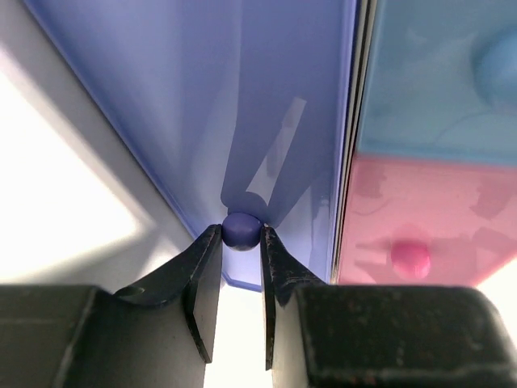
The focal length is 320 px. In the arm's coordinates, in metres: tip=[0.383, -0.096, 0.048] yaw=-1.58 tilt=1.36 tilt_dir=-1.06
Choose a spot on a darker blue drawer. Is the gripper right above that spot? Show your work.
Darker blue drawer: at (258, 97)
Spot straight below the gripper: (241, 232)
Offset right in the picture ≈ -0.037 m (as if seen from straight overhead; perspective puts the point's pixel right of the landing spot)
Offset up in the picture ≈ 0.064 m
Picture right, in the arm's axes = (cos(yaw), sin(yaw)) = (cos(-1.58), sin(-1.58)) = (-0.009, -1.000)
Picture up, in the arm's axes = (-sin(yaw), cos(yaw)) = (1.000, -0.009)
Move = offset right × picture right + offset up × picture up = -0.037 × (-0.009, -1.000) + 0.064 × (1.000, -0.009) = (0.064, 0.036) m
Goal = tip + move = (0.383, -0.096) + (0.064, 0.036) = (0.447, -0.060) m
Length of the move = √(0.064² + 0.036²) = 0.073 m
Lined up (within 0.02 m)? 0.073 ≥ 0.02, so no
